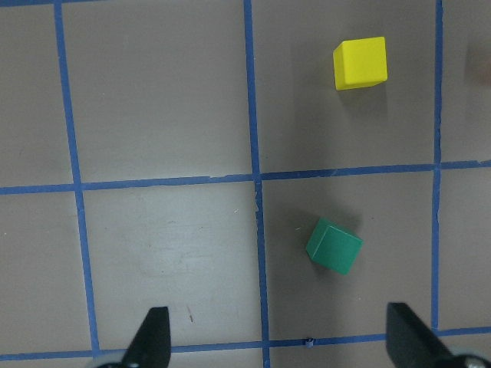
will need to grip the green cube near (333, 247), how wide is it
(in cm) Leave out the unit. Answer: 6.0
